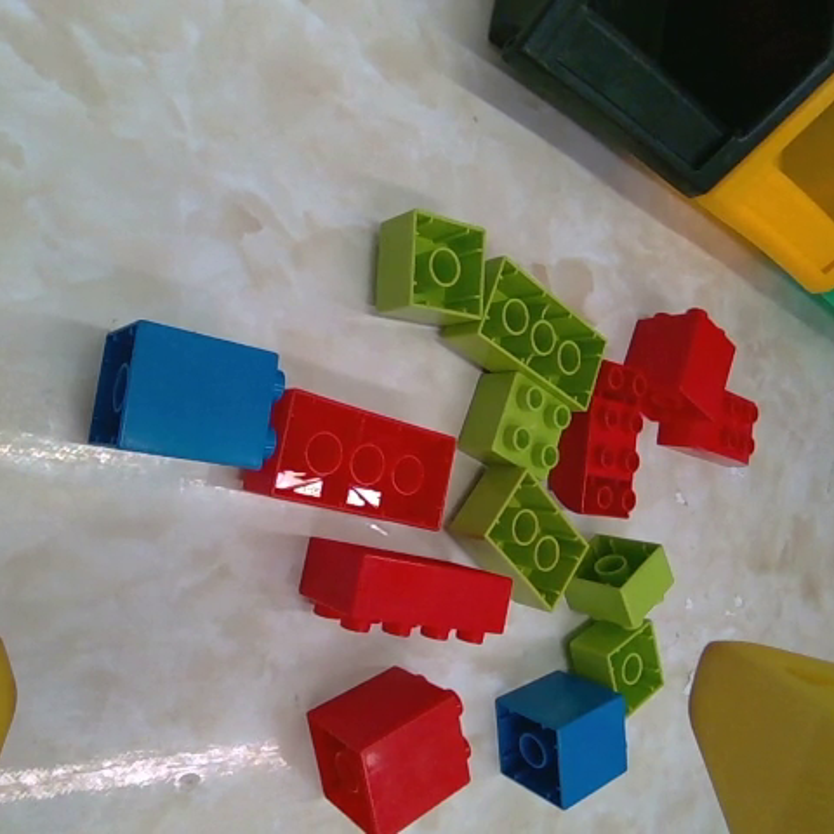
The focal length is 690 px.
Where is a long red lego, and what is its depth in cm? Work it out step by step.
Position in the image: (358, 457)
Opposite edges: (339, 510), (364, 411)
Size in pixels = sqrt((364 - 339)^2 + (510 - 411)^2) = 102 px
Actual size: about 3.1 cm
Distance from the camera = focal length * actual size / size in pixels = 690 * 3.1 / 102 = 21.0 cm
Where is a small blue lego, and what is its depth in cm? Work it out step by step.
Position in the image: (562, 739)
Opposite edges: (499, 740), (626, 740)
Size in pixels = 626 - 499 = 127 px
Actual size: about 4.9 cm
Distance from the camera = focal length * actual size / size in pixels = 690 * 4.9 / 127 = 26.6 cm
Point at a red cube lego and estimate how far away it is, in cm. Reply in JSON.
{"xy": [391, 751], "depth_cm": 20.5}
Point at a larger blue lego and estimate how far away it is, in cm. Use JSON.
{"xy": [186, 398], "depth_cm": 16.8}
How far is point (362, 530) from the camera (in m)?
0.236
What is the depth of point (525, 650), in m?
0.280
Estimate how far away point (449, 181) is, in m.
0.257
